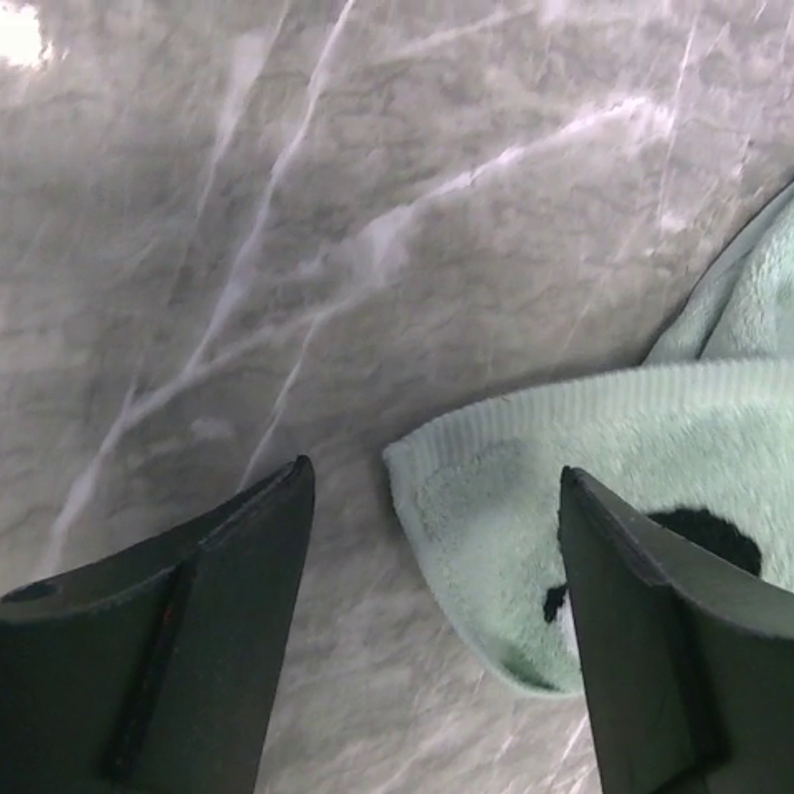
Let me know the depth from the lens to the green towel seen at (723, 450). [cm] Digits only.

17.1

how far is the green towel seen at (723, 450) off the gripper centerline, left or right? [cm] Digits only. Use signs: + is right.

7.6

